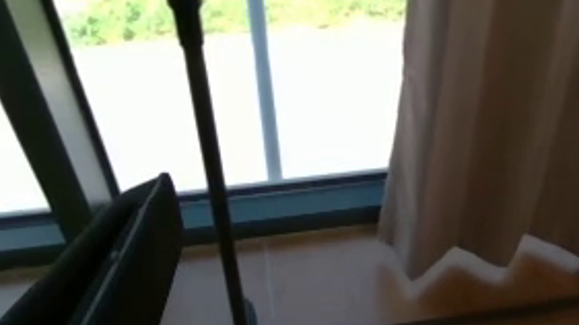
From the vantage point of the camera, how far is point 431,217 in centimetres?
122.9

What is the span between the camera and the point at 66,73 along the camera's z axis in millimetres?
1259

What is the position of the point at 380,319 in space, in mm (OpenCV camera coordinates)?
(186, 323, 1339)

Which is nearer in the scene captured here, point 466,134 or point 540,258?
point 466,134

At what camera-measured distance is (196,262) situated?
58.34 inches

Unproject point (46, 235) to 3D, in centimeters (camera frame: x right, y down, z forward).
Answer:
(-50.4, 15.8, 147.9)

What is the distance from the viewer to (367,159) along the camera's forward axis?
4.992 feet

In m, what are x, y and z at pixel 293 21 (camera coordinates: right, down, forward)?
(0.013, -0.255, 1.264)

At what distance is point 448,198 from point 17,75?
741 millimetres

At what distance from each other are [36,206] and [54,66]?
1.411 feet

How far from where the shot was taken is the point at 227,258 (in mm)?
963

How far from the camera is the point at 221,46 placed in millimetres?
1292

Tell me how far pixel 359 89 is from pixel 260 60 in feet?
0.706

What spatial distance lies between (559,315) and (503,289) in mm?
127

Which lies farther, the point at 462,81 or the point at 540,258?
the point at 540,258

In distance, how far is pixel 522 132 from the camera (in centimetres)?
112.3

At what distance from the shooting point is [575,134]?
1197 millimetres

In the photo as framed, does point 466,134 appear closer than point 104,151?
Yes

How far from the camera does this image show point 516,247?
1321mm

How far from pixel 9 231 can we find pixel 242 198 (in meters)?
0.487

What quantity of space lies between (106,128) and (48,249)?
0.294 m
